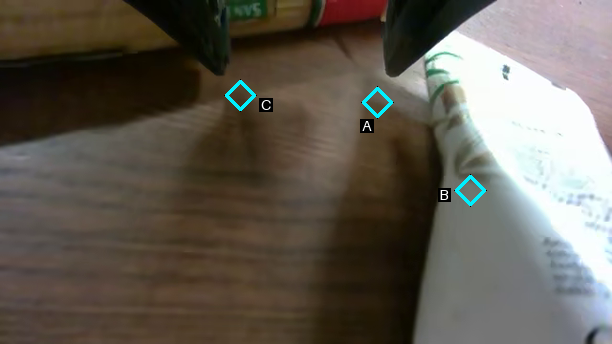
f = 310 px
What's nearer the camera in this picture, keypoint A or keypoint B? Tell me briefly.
Keypoint B is closest.

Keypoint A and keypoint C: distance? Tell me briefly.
Just about 52 millimeters.

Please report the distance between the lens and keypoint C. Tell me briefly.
Depth: 105 millimeters.

